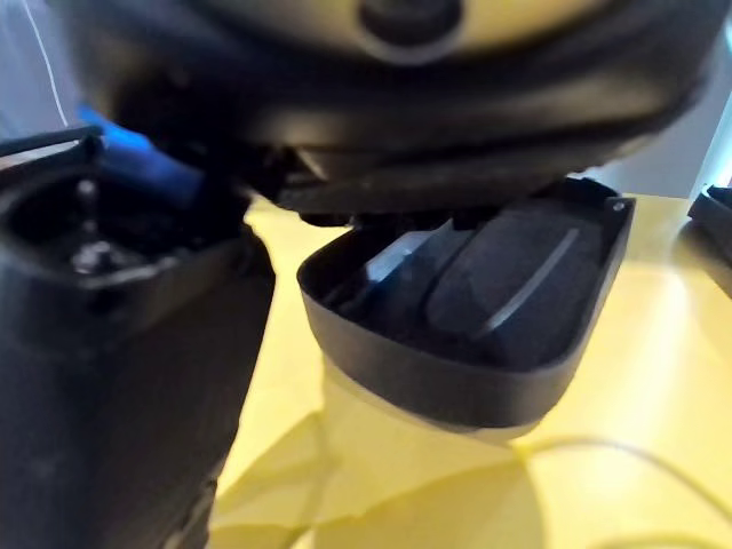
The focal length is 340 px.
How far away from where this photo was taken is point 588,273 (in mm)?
218

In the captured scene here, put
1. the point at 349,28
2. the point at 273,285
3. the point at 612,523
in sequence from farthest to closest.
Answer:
the point at 612,523
the point at 273,285
the point at 349,28

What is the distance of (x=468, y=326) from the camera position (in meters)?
0.19

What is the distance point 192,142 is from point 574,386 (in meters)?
0.18

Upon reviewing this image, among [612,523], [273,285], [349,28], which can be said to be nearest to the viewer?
[349,28]

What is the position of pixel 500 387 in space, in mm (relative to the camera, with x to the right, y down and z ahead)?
(44, 37, 122)

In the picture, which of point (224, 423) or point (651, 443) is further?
point (651, 443)

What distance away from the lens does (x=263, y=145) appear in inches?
2.07

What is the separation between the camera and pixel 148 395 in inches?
2.15

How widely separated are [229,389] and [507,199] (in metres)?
0.07

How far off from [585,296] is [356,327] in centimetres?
13.9

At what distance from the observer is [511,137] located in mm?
52

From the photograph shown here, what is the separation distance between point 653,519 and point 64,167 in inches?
7.31

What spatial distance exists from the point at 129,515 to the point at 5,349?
0.04 meters

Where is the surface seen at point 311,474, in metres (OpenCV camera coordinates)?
(-0.025, 0.076, 0.138)

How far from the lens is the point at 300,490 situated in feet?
0.44

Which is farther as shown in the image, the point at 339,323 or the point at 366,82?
the point at 339,323

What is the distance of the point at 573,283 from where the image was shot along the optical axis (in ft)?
0.70

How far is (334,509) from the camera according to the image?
0.420 ft

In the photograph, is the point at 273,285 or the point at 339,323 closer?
the point at 273,285

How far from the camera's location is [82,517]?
0.05 meters

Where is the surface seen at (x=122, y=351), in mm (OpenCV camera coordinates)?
(-35, 10, 48)
